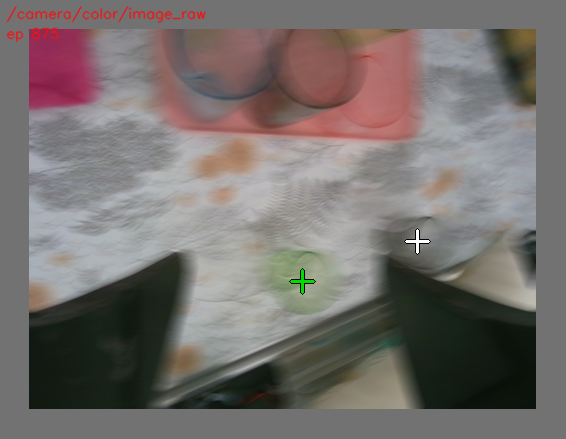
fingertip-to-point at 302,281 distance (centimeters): 28.7
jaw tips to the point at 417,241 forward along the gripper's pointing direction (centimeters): 16.5
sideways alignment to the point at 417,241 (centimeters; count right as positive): 18.2
